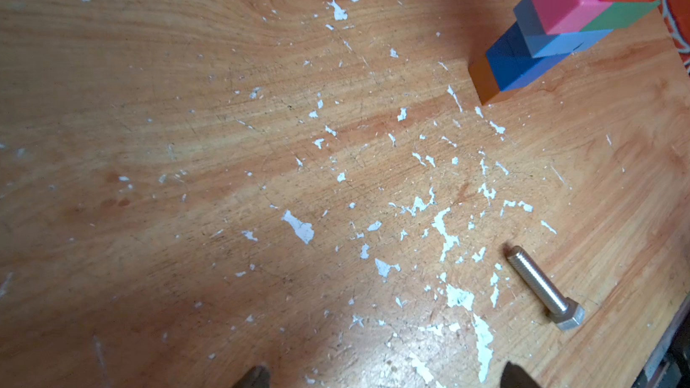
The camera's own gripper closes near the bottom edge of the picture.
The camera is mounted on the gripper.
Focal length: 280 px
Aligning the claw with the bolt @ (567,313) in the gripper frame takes 0.13 m right and 0.06 m down.
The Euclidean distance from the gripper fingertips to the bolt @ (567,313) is 0.17 m.
